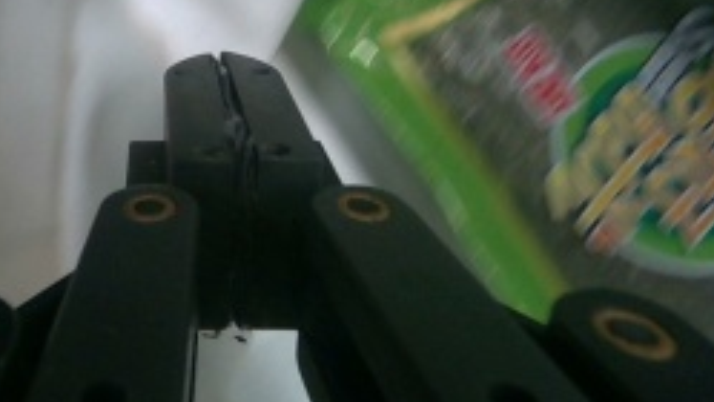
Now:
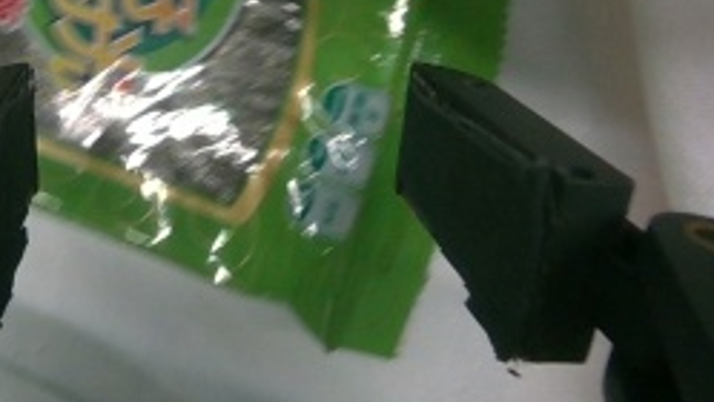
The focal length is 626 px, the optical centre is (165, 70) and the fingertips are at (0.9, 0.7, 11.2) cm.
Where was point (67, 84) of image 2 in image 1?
[558, 198]
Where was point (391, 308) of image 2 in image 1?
out of view
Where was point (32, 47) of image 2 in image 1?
[550, 148]
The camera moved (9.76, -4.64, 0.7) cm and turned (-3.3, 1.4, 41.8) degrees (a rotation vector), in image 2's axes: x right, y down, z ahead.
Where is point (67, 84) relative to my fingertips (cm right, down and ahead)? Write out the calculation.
Same point in image 1: (558, 198)
Lens distortion: small
Without the rotation = (558, 198) rotated by (3.3, -1.4, -41.8) degrees = (512, -122)
Shift in x = 512 - 67 = 445 px
Pixels from centre = 512 - 165 = 347 px
Depth = (focal length * move right - pixels from centre * move ahead) / shift = (626 * 9.76 - 347 * 0.7) / 445 = (6109.76 - 242.9) / 445 = 5866.86 / 445 = 13.2 cm
Right of the camera = (x - centre x) * depth / focal length = (67 - 165) * 13.2 / 626 = -2.1 cm
Down from the camera = (y - centre y) * depth / focal length = (84 - 70) * 13.2 / 626 = 0.3 cm
Offset = (right, down, depth) - fingertips = (-2.1, 0.3, 13.2) - (0.9, 0.7, 11.2) = (-3.0, -0.4, 2.0) cm
Between the fingers? no
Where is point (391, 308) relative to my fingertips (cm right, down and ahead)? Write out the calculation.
Same point in image 1: out of view, so can't triangulate
Depth ~ 12.5 cm
Right of the camera = (x - centre x) * depth / focal length = (391 - 165) * 12.5 / 626 = 4.5 cm
Down from the camera = (y - centre y) * depth / focal length = (308 - 70) * 12.5 / 626 = 4.8 cm
Offset = (right, down, depth) - fingertips = (4.5, 4.8, 12.5) - (0.9, 0.7, 11.2) = (3.6, 4.1, 1.3) cm
Between the fingers? no
